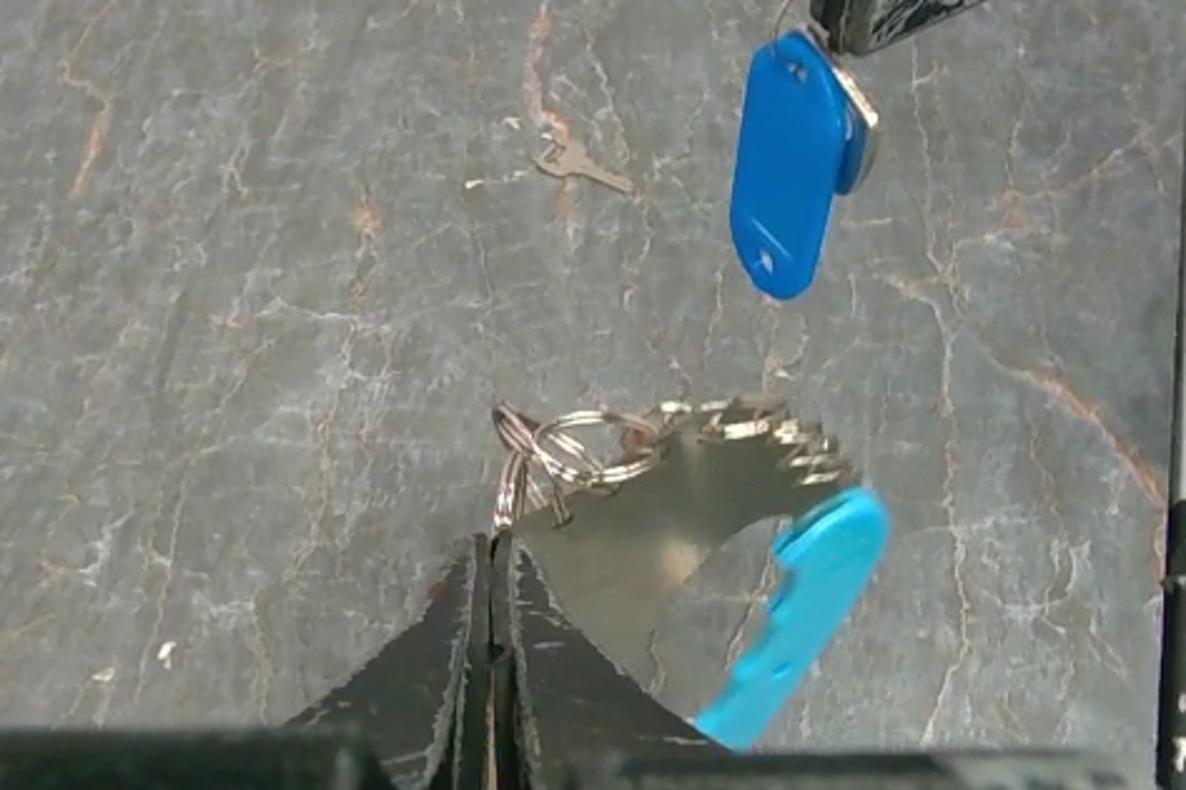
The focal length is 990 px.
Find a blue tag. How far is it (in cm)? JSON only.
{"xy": [801, 144], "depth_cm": 15.1}
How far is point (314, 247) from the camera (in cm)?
48.9
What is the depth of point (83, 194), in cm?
53.0
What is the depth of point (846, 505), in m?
0.202
